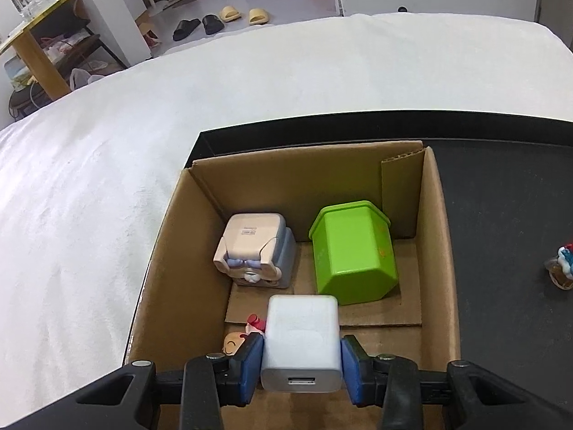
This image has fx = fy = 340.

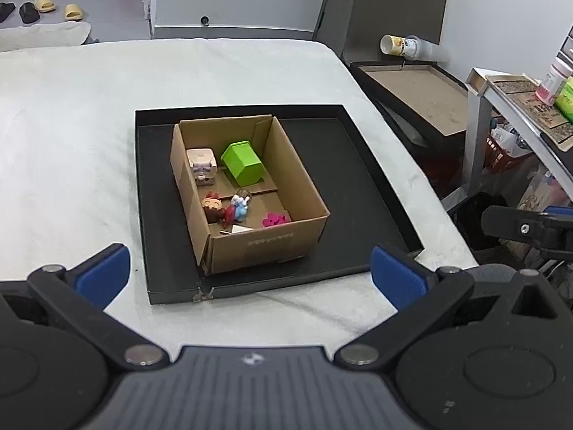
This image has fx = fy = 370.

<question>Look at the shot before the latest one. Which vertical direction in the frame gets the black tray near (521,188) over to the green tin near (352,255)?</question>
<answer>down</answer>
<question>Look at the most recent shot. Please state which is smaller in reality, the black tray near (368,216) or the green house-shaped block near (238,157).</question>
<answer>the green house-shaped block</answer>
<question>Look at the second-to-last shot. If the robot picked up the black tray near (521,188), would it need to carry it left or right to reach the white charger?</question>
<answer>left</answer>
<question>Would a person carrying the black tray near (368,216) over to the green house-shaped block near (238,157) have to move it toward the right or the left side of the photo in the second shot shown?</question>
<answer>left</answer>
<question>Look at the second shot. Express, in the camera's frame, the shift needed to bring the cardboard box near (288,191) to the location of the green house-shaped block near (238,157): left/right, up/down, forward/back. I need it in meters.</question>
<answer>0.071 m left, 0.048 m up, 0.008 m forward</answer>
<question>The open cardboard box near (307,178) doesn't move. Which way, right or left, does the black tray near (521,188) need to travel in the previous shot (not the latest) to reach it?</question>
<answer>left</answer>
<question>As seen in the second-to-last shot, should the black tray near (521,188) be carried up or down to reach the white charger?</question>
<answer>down</answer>
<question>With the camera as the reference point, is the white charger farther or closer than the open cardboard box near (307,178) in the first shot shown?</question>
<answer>closer</answer>
